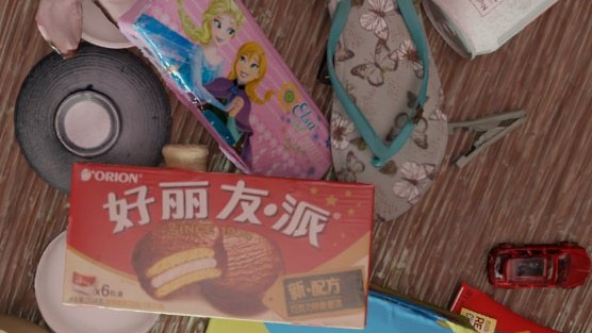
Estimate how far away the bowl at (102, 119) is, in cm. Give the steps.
Edge pixels: (13, 120), (172, 120)
Physical size ~ 13.4 cm
Size in the image = 172 - 13 = 159 px
Focal length ~ 980 px
Depth = focal length * physical size / size in the image = 980 * 13.4 / 159 = 82.6 cm
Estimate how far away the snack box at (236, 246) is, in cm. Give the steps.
Edge pixels: (67, 234), (370, 258)
Physical size ~ 24.0 cm
Size in the image = sqrt((370 - 67)**2 + (258 - 234)**2) = 304 px
Depth = focal length * physical size / size in the image = 980 * 24.0 / 304 = 77.4 cm
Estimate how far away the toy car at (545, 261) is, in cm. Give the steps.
Edge pixels: (486, 264), (591, 264)
Physical size ~ 9.4 cm
Size in the image = 591 - 486 = 105 px
Depth = focal length * physical size / size in the image = 980 * 9.4 / 105 = 87.7 cm
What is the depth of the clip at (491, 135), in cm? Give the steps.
Edge pixels: (450, 128), (526, 113)
Physical size ~ 6.8 cm
Size in the image = sqrt((526 - 450)**2 + (128 - 113)**2) = 77 px
Depth = focal length * physical size / size in the image = 980 * 6.8 / 77 = 86.5 cm
